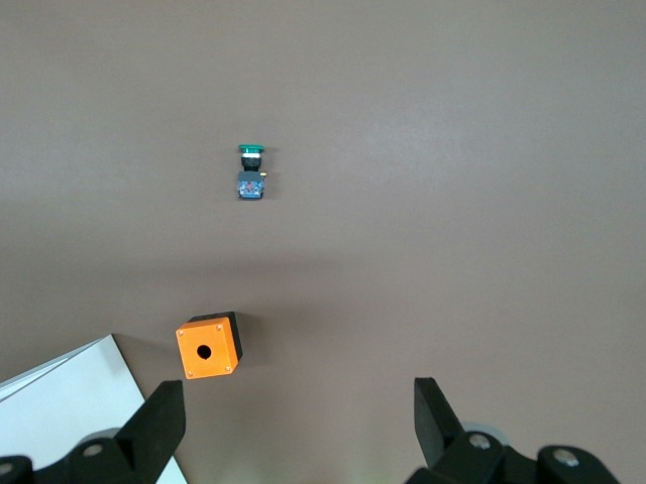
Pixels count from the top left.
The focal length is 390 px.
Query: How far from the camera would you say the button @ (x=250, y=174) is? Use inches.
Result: 22.5 in
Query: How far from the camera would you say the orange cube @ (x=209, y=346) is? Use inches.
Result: 22.3 in
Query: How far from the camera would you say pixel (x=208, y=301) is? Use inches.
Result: 24.7 in
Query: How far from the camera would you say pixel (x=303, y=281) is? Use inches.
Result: 24.2 in
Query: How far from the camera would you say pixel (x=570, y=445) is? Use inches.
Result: 24.7 in
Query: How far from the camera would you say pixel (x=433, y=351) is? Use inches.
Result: 24.4 in
